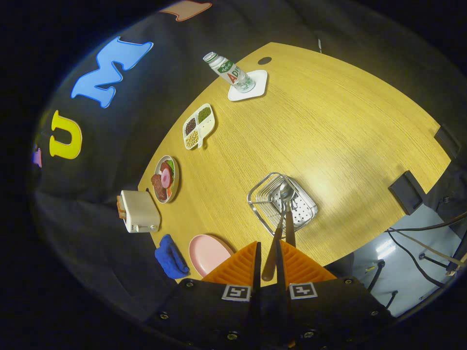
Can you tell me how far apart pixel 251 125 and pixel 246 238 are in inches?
13.37

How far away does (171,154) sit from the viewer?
0.686 metres

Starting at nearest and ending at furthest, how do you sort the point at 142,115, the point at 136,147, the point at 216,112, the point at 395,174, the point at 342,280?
the point at 342,280, the point at 395,174, the point at 216,112, the point at 142,115, the point at 136,147

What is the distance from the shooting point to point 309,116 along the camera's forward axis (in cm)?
31.8

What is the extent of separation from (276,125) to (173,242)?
1.976 ft

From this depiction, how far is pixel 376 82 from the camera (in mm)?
207

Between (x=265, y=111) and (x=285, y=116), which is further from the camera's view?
(x=265, y=111)

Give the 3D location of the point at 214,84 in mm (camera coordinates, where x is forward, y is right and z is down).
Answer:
(606, -111, -462)

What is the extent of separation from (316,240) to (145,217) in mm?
632

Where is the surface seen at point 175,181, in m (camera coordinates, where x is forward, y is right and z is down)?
(0.555, -0.213, 0.027)

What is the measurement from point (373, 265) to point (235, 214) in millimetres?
1078

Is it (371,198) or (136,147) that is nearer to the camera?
(371,198)

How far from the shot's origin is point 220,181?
450 millimetres

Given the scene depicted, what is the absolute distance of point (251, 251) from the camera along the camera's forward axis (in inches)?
4.59

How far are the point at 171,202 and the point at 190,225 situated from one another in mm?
158

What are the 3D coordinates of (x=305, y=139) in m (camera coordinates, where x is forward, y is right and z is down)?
(0.316, 0.153, -0.091)

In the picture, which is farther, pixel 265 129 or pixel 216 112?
pixel 216 112

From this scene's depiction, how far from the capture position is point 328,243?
9.46 inches

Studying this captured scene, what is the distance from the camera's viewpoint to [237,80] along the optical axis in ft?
1.305

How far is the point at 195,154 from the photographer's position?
55.5 cm

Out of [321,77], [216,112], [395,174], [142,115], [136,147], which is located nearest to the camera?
[395,174]

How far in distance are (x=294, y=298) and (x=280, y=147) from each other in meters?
0.344

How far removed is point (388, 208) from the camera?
0.588 feet
